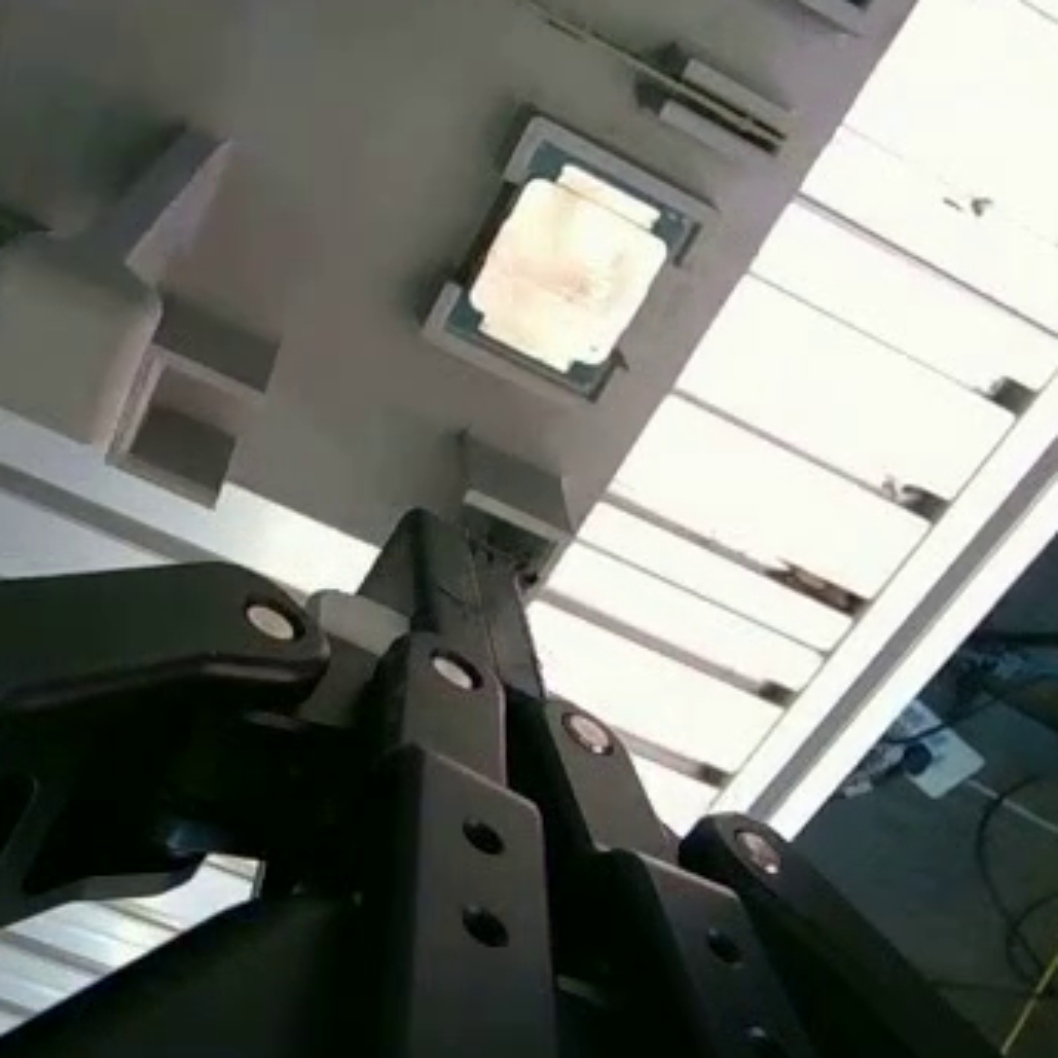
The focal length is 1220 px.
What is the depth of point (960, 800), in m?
1.453
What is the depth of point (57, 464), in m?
0.382
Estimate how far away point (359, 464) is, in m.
0.371
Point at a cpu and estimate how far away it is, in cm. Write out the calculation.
Location: (562, 254)
Edges: (512, 359), (622, 159)
Apparent span = sqrt((622 - 512)^2 + (359 - 159)^2) = 228 px
Actual span: about 5.8 cm
Distance from the camera = focal length * actual span / apparent span = 1220 * 5.8 / 228 = 31.0 cm
